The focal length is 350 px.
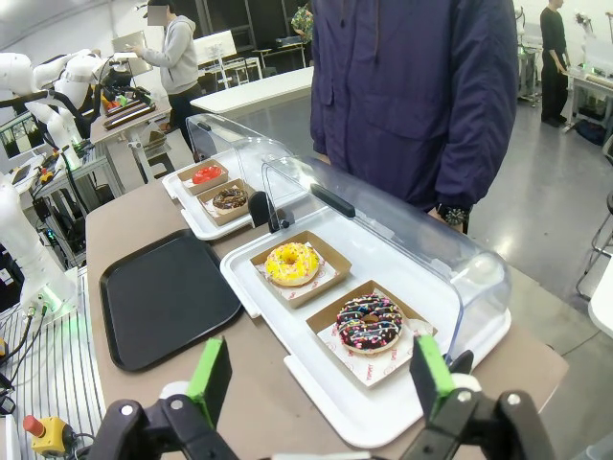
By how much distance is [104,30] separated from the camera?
3.715m

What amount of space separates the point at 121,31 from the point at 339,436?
5.465 metres

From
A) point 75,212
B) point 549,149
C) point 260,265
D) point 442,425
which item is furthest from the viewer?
point 549,149

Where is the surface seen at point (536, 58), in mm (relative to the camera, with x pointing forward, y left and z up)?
(3606, -3221, 2499)

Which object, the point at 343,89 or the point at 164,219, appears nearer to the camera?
the point at 343,89

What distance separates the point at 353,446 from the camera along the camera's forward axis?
36.0 centimetres

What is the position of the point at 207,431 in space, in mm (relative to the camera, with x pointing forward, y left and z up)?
(84, 28, -55)

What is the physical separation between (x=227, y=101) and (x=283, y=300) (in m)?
1.626

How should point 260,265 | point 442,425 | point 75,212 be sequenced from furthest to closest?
point 75,212 > point 260,265 > point 442,425

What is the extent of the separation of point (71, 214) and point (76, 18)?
3425mm

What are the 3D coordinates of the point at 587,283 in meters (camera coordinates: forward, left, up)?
(1.371, -1.470, -0.240)

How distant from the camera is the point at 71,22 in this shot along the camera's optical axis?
3.383m

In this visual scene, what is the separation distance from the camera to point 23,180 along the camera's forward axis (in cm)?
183.7

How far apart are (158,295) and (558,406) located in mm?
1301

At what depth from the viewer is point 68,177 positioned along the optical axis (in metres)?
1.576

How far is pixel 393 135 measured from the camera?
62.1cm

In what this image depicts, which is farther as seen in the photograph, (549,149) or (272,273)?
(549,149)

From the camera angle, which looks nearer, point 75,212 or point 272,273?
point 272,273

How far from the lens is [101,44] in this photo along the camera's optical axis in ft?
12.431

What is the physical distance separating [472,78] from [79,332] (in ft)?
3.445

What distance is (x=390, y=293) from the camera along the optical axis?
1.650ft

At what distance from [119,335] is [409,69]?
0.706 m

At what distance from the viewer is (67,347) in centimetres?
71.4
